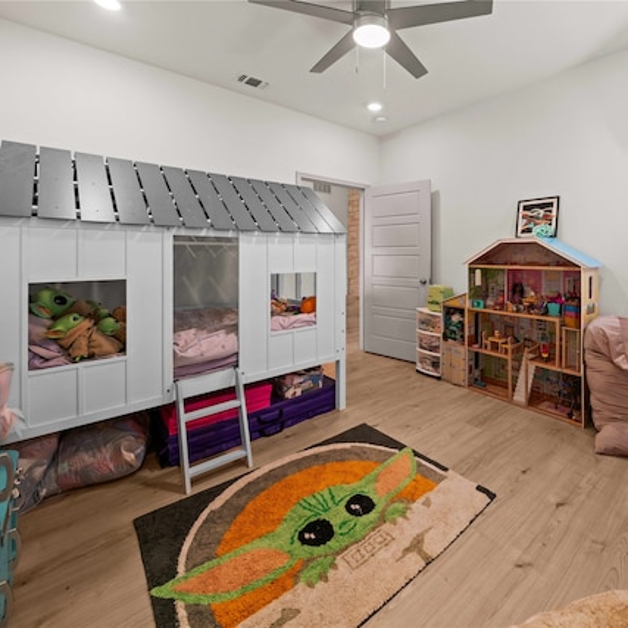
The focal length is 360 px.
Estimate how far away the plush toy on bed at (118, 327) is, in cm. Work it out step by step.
Opposite edges: (124, 305), (124, 346)
Actual size ≈ 23.8 cm
Size in the image = 346 - 305 = 41 px
Depth = focal length · actual size / size in the image = 360 · 23.8 / 41 = 209.0 cm
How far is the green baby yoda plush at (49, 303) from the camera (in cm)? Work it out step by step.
Opposite edges: (29, 302), (74, 302)
Actual size ≈ 24.1 cm
Size in the image = 74 - 29 = 45 px
Depth = focal length · actual size / size in the image = 360 · 24.1 / 45 = 192.8 cm
